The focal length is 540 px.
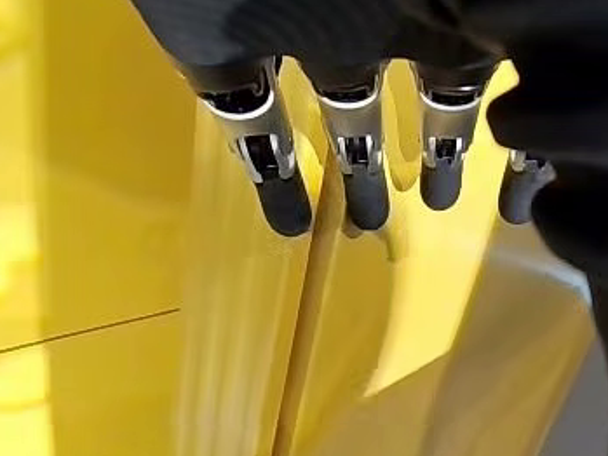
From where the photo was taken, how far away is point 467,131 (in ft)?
0.475

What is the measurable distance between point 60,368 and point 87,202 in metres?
0.169

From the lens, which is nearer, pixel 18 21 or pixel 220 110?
pixel 220 110

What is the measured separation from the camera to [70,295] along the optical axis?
55.2cm

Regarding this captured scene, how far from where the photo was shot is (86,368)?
1.921 feet

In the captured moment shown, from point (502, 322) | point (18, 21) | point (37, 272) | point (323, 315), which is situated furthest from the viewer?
point (37, 272)

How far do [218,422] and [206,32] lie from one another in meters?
0.175

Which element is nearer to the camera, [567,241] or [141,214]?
[567,241]

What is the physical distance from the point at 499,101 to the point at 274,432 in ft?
0.559

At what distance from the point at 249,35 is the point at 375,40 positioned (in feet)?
0.062

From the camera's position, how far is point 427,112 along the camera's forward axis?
0.140 m

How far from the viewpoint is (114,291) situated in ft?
1.904

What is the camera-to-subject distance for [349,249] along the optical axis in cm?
18.6

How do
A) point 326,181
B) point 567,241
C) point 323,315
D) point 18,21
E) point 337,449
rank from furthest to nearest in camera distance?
point 18,21, point 337,449, point 323,315, point 326,181, point 567,241

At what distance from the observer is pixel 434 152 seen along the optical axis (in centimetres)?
15.4

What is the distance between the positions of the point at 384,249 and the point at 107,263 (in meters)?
0.423

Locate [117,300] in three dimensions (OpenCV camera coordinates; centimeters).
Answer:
(-18.6, 7.6, 58.4)

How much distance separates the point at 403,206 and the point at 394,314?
0.050 m

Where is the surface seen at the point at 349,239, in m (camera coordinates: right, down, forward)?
(0.015, 0.004, 0.184)

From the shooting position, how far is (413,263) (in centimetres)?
22.4

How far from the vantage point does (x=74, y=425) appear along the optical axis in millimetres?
598

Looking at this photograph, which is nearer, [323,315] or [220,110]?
[220,110]

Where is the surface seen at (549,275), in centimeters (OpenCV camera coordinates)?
(15.8, 2.9, 33.3)
